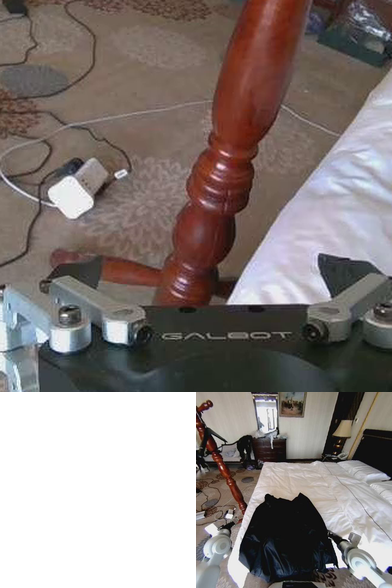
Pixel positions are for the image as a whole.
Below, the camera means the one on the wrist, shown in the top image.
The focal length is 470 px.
- In this image, is the white power adapter at 79,189 narrower than 0.22 m? Format: JSON
- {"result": true}
- At what distance from the camera does the white power adapter at 79,189 appear in m? Format: JSON
- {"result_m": 1.21}
